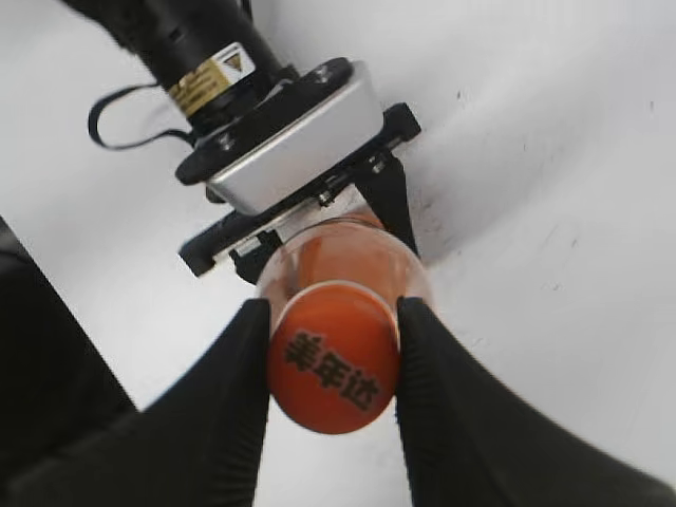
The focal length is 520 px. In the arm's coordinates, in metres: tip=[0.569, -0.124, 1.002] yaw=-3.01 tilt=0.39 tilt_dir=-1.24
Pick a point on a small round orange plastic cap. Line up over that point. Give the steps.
Small round orange plastic cap: at (333, 364)
Spot straight below the gripper: (335, 343)
Offset right in the picture ~ 0.001 m
Offset up in the picture ~ 0.001 m
Picture right, in the arm's axes = (cos(yaw), sin(yaw)) = (cos(-3.01), sin(-3.01)) = (-0.991, -0.131)
Picture up, in the arm's axes = (-sin(yaw), cos(yaw)) = (0.131, -0.991)
Move = offset right * picture right + offset up * picture up = 0.001 * (-0.991, -0.131) + 0.001 * (0.131, -0.991) = (-0.001, -0.001) m
Goal = tip + move = (0.569, -0.124) + (-0.001, -0.001) = (0.568, -0.125) m
Length of the move = sqrt((-0.001)**2 + (-0.001)**2) = 0.001 m
Lined up already (within 0.02 m)? 0.001 < 0.02, so yes
